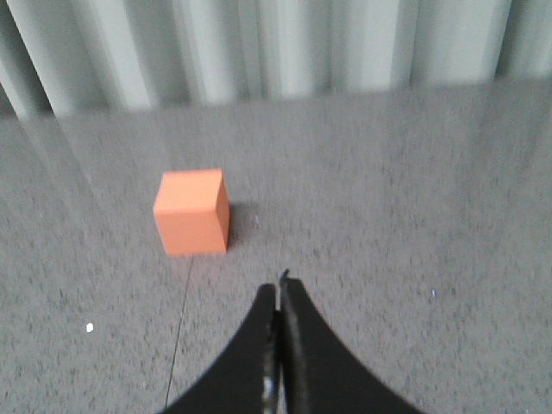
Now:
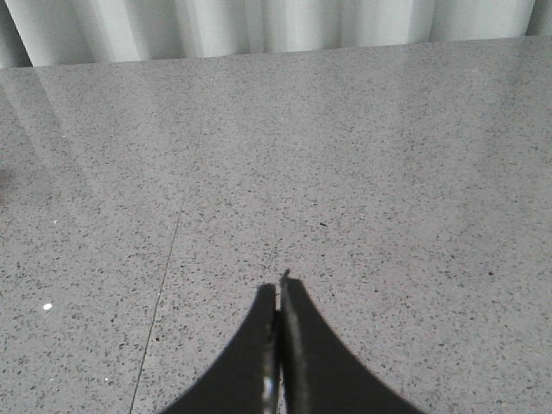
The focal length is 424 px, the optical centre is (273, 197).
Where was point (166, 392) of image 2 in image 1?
hidden
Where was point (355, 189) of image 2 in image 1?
[343, 220]
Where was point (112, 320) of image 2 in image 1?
[144, 336]
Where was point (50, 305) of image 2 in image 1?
[92, 325]
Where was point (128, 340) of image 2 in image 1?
[158, 352]
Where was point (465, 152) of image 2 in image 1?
[436, 186]
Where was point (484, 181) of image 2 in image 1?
[451, 211]
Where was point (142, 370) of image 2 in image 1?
[172, 377]
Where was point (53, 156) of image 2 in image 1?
[81, 196]
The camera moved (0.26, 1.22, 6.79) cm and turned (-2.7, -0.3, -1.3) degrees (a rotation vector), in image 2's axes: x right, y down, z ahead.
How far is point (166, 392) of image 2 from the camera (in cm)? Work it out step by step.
In image 1: hidden, so can't triangulate
Estimated depth ≈ 25.3 cm
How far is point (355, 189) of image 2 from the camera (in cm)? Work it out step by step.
In image 1: (343, 220)
Lens distortion: small
With the camera's turn undone = (343, 220) rotated by (2.7, 0.3, 1.3) degrees = (345, 202)
Parallax in y = 202 - 189 = 13 px
Pixels from centre = 202 - 197 = 5 px
Depth = (focal length * move down - pixels from centre * move ahead) / parallax = (424 * 1.22 - 5 * 6.79) / 13 = (517.28 - 33.95) / 13 = 483.33 / 13 = 37.2 cm
